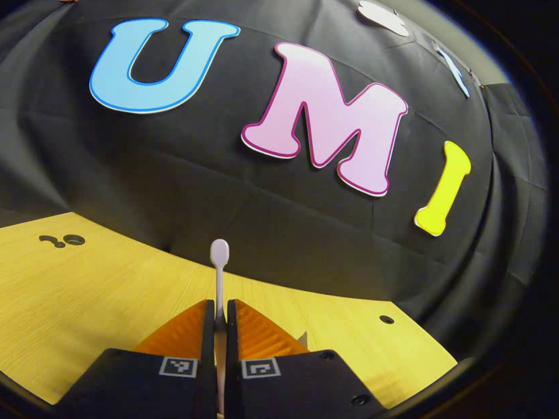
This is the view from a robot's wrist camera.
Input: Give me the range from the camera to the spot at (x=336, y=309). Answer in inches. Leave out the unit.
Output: 19.4
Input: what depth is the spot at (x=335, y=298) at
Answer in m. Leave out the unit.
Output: 0.555
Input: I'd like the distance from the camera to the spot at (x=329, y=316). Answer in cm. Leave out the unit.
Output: 45.0
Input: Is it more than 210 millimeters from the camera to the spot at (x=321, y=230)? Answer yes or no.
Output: yes
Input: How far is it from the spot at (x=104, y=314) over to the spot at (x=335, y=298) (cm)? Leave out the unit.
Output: 55.2
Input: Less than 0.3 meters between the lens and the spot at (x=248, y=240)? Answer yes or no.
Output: no
